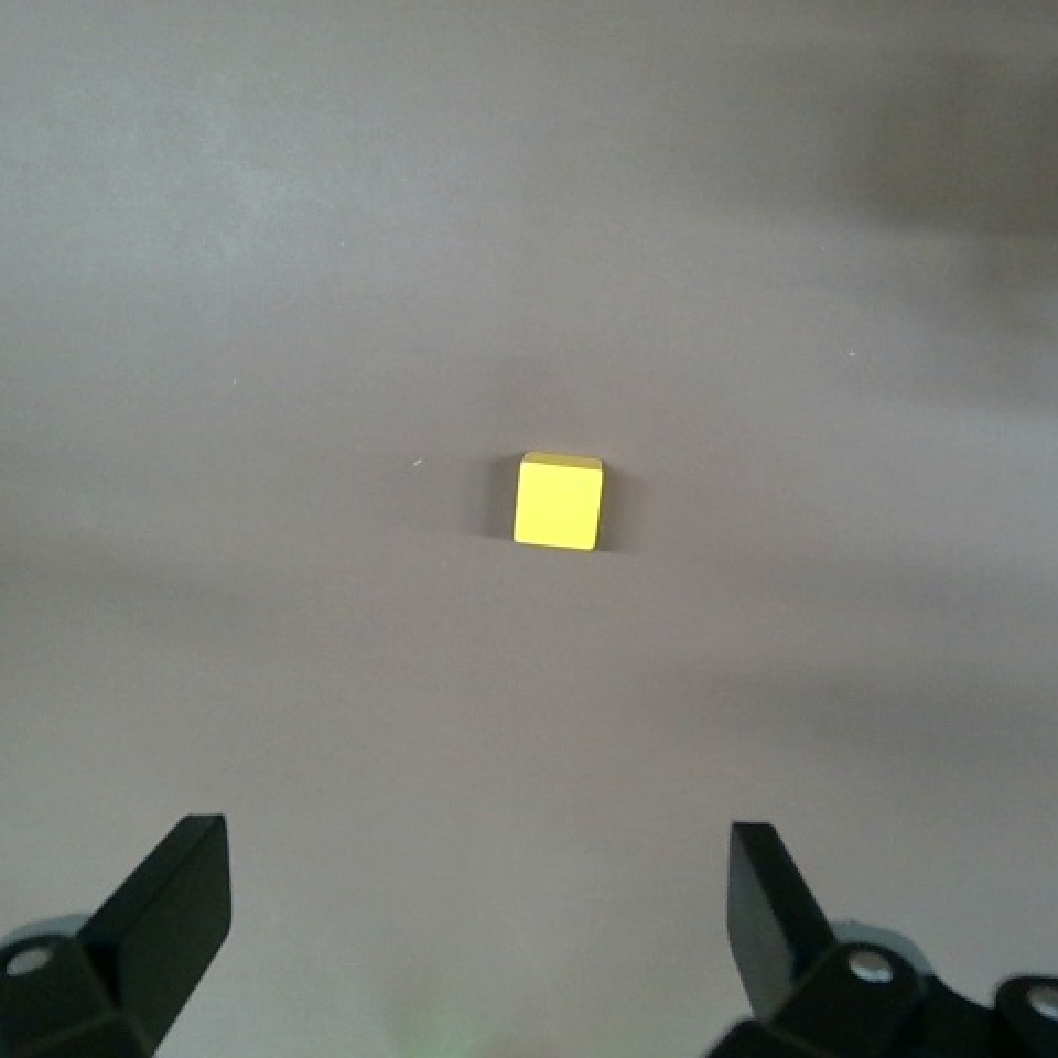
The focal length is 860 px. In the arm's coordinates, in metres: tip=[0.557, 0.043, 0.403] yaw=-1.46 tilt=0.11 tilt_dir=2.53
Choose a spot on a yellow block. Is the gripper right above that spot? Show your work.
Yellow block: at (560, 486)
Where the gripper would land: (560, 515)
Offset right in the image ≈ 0.000 m
Offset up in the image ≈ 0.018 m
Image right, in the arm's axes = (cos(yaw), sin(yaw)) = (cos(-1.46), sin(-1.46)) = (0.111, -0.994)
Image up, in the arm's axes = (-sin(yaw), cos(yaw)) = (0.994, 0.111)
Move = offset right · image right + offset up · image up = 0.000 · (0.111, -0.994) + 0.018 · (0.994, 0.111) = (0.018, 0.002) m
New position = tip + move = (0.557, 0.043) + (0.018, 0.002) = (0.575, 0.045) m
Length of the move = √(0.018² + 0.002²) = 0.018 m
Lined up (within 0.02 m)? 0.018 < 0.02, so yes
